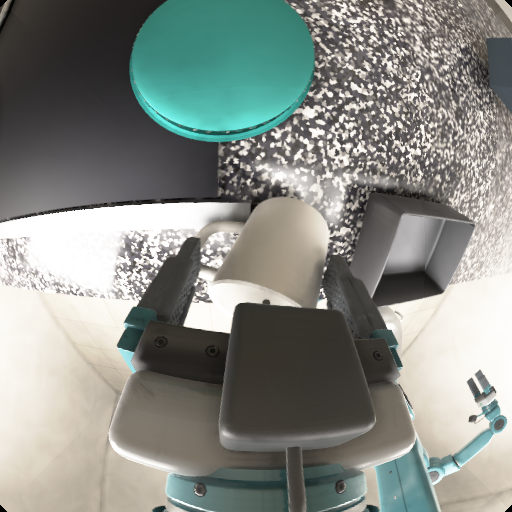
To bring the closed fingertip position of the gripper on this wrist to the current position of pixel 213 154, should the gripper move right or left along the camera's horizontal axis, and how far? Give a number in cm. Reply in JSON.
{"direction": "left", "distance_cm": 4.3}

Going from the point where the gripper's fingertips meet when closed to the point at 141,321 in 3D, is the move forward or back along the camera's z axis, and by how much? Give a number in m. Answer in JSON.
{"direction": "back", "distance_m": 0.080}

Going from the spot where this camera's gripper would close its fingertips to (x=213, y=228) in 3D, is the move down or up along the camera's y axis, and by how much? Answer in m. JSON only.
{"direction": "up", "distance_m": 0.029}

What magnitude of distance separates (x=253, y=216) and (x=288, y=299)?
0.08 meters

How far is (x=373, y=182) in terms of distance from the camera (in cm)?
20.0

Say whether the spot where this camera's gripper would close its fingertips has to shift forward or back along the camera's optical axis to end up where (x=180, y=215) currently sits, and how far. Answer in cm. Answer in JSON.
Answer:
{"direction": "forward", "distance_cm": 3.4}

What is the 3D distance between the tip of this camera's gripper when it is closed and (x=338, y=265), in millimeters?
53

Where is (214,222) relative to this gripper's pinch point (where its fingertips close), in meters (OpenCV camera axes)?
(-0.044, -0.035, 0.034)

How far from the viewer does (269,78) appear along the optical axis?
0.12m

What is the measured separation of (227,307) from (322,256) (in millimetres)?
88

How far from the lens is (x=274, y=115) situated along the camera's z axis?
0.454ft

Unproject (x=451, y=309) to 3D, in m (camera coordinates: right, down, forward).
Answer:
(2.341, 0.641, 1.768)

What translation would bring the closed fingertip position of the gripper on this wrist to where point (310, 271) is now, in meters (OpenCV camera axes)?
(0.029, 0.006, -0.020)

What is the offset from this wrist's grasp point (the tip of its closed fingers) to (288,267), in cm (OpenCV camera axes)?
(1.3, 0.3, -2.8)

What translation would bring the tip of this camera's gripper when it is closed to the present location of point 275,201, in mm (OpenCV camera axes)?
(9, -49, 13)

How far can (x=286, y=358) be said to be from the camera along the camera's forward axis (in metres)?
0.04

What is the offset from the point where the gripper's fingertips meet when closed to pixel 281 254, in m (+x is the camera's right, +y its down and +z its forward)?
(0.009, -0.005, -0.024)

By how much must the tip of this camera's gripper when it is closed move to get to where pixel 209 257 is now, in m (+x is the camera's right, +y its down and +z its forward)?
(-0.057, -0.003, 0.074)

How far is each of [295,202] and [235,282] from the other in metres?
0.08

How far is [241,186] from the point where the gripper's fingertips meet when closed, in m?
0.08
